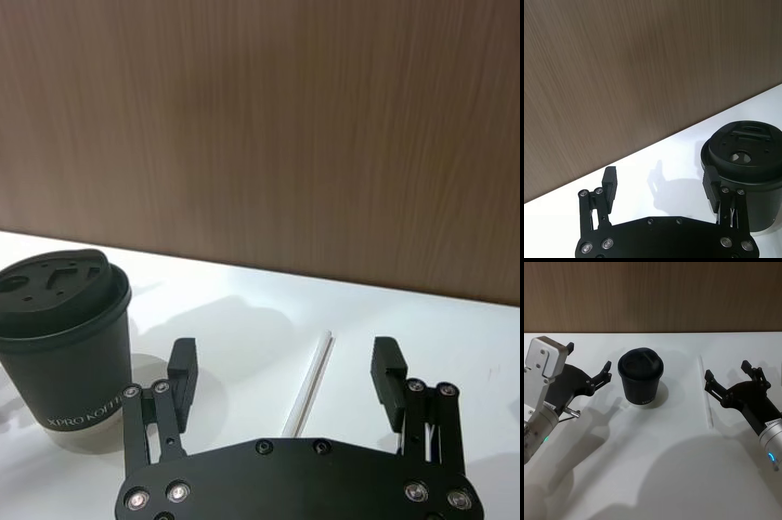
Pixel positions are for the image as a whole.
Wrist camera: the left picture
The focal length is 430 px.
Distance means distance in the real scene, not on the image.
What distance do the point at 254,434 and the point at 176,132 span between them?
11.61 inches

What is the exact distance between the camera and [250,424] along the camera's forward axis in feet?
0.951

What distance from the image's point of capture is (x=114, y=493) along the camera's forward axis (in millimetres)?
247

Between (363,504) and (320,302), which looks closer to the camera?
(363,504)

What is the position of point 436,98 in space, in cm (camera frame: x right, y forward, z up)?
(14.1, 33.9, 13.0)

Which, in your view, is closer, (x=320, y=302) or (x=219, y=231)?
(x=320, y=302)

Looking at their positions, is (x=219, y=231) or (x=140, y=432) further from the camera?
(x=219, y=231)

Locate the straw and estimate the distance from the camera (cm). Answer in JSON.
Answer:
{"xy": [306, 385], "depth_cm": 32.1}

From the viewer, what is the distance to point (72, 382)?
0.803ft

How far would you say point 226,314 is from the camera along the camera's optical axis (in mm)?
401

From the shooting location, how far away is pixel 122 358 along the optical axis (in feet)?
0.892

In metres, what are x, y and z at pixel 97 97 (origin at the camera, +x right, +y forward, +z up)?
(-0.168, 0.435, 0.168)

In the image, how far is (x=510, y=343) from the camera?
35.6 centimetres

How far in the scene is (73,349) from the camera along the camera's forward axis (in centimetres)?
23.2

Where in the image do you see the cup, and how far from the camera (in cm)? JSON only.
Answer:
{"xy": [61, 335], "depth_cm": 22.4}

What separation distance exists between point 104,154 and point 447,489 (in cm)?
45.8

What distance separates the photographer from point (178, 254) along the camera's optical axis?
1.646 feet

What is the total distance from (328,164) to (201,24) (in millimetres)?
167

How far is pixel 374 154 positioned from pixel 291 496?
326 mm
